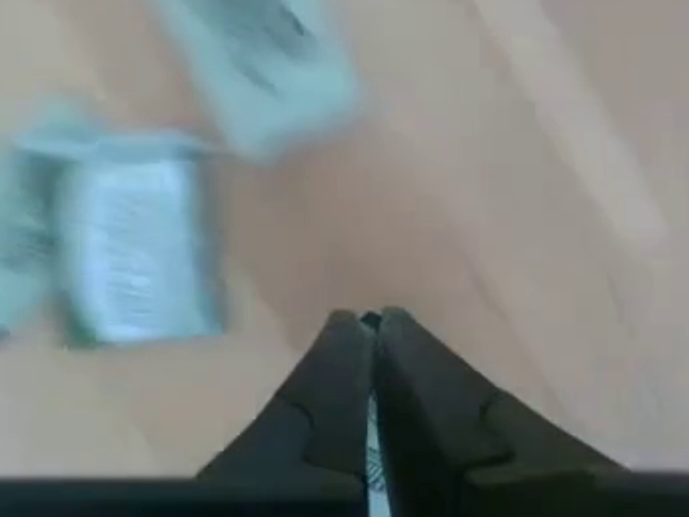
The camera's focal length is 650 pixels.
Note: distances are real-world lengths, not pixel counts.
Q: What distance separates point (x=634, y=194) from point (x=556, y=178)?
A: 2.0 cm
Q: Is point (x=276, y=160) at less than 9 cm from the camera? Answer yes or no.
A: no
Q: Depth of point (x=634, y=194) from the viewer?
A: 16.4 cm
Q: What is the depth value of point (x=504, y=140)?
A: 15.7 cm
